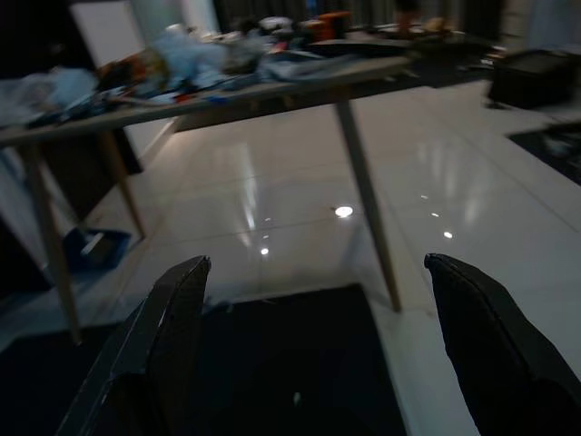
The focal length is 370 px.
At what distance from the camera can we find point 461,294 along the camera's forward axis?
8.7 cm

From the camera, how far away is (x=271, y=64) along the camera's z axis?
2.743 feet

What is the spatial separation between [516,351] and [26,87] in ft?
4.185

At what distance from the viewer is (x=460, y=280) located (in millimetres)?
89

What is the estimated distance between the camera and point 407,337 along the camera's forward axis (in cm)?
99.0

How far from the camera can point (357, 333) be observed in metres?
1.032

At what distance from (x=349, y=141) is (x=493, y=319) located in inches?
34.47

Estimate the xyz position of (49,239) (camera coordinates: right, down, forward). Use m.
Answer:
(-0.712, 0.078, 1.087)

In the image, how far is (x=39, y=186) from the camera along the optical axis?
1048 millimetres

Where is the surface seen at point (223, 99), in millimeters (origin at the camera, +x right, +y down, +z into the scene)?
(-145, -247, 804)

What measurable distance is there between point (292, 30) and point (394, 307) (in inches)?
32.32

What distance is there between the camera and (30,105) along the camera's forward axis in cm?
100.1

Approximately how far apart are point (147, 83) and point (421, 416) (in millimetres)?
1025

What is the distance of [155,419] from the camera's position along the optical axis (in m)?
0.068

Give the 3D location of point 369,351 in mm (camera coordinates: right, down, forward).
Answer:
(211, 366, 976)

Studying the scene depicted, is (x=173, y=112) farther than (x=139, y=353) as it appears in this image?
Yes

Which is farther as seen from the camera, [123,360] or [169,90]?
[169,90]

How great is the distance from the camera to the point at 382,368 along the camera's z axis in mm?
926

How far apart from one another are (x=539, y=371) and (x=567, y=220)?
1481mm

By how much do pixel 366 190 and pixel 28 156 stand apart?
909mm

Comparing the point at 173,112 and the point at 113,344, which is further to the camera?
the point at 173,112
